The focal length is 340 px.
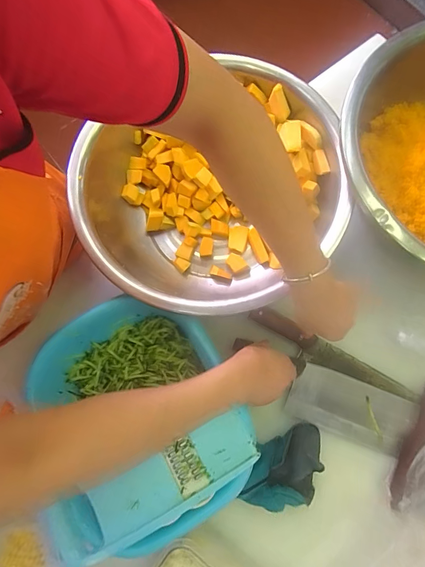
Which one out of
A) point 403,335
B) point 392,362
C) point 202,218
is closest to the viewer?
point 403,335

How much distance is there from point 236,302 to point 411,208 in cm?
31.7

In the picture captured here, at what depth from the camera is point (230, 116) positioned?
11.81 inches

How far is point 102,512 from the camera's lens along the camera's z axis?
1.502ft

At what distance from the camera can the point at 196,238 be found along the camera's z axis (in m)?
0.644

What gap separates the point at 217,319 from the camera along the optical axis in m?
0.579

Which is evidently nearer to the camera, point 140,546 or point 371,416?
point 140,546

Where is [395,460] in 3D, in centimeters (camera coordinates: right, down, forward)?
(29.2, 27.8, 53.7)

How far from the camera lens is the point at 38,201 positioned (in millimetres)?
306

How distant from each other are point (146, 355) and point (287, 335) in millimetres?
236

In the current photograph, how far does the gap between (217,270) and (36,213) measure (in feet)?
1.171

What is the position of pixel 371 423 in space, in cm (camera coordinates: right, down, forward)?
(25.8, 22.3, 54.5)

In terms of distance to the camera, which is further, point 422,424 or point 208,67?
point 422,424

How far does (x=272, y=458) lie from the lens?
51.7 cm

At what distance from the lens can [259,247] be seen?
616mm

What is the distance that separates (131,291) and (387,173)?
459 millimetres

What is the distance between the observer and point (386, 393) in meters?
0.546

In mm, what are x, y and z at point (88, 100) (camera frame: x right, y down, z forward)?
(-89, -133, 250)

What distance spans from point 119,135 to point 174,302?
0.352 metres

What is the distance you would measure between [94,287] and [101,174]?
0.211 meters

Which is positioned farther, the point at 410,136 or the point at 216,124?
the point at 410,136

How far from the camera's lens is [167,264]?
634 mm

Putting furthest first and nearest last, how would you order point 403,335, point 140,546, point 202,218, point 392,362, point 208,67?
1. point 202,218
2. point 392,362
3. point 403,335
4. point 140,546
5. point 208,67
